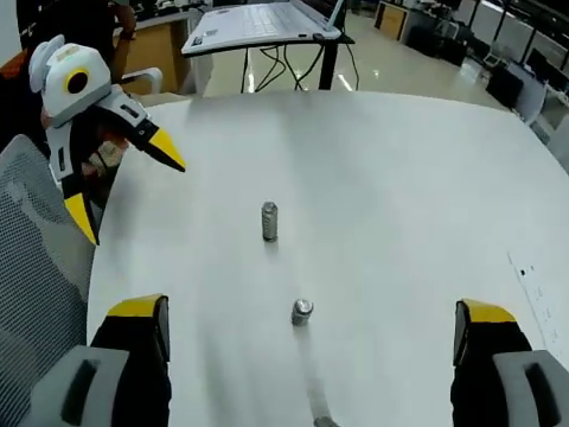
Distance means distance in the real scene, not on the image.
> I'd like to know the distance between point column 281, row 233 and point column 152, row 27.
Best guess: 203.7 cm.
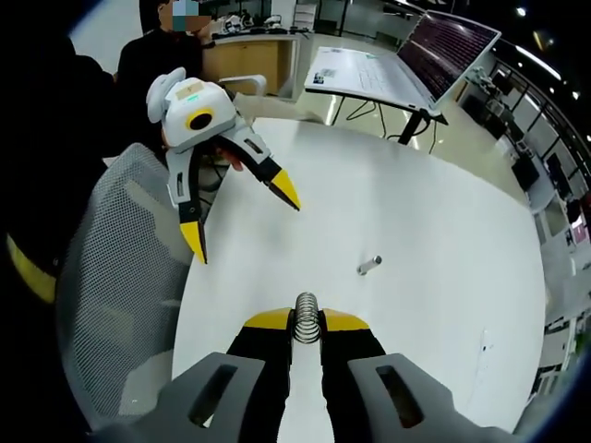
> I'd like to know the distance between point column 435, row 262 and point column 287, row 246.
Best guess: 26.5 cm.
